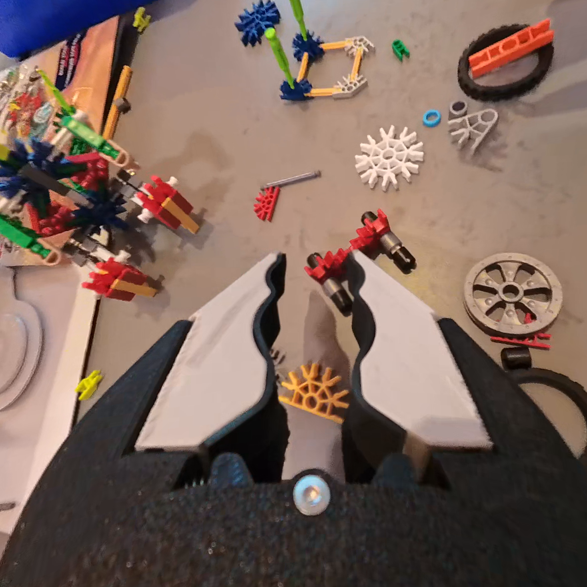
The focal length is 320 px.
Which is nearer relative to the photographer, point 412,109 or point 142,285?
point 412,109

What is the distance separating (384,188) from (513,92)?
0.263 ft

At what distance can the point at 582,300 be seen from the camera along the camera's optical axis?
0.130 meters

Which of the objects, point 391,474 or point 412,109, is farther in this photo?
point 412,109

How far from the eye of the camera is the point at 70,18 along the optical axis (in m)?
0.349

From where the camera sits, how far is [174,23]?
29.9 centimetres

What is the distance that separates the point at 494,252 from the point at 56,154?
23.8 cm

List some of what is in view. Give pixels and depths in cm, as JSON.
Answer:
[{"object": "grey wheel", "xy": [512, 292], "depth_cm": 14.0}, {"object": "yellow connector", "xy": [315, 392], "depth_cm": 16.7}, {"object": "grey table", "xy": [475, 196], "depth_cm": 15.8}, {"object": "multicoloured built model", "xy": [59, 188], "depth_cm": 20.0}]

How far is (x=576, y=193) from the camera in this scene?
0.140 metres

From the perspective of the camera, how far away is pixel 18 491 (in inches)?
9.20

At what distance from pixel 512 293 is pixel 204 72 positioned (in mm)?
279

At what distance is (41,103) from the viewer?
13.20 inches

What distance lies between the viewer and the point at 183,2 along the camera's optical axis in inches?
11.87

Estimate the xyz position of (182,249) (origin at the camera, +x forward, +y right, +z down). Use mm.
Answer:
(231, -75, -31)

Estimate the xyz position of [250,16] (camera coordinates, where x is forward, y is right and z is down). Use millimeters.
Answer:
(250, -31, -214)

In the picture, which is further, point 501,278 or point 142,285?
point 142,285

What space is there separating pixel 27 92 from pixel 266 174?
319mm

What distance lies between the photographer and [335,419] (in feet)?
0.510
